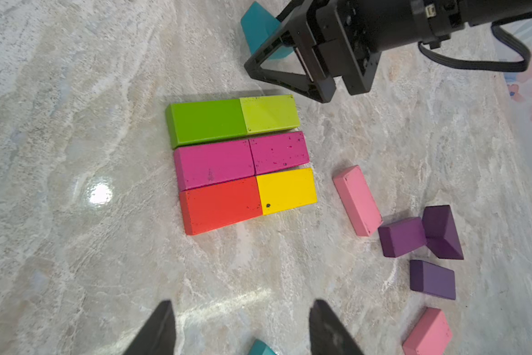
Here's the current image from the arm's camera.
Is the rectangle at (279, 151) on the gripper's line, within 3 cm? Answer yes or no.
no
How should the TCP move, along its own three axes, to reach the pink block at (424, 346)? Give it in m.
Move the gripper 0.176 m right, 0.215 m down and 0.117 m forward.
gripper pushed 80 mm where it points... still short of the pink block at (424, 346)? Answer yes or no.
yes
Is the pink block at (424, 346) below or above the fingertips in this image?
In the image, the pink block at (424, 346) is below the fingertips.
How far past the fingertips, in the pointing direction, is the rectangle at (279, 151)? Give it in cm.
I'd say 16.7 cm.
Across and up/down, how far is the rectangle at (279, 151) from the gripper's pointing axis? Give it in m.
The in-plane displacement from the gripper axis to the rectangle at (279, 151) amounts to 0.031 m right and 0.040 m down.
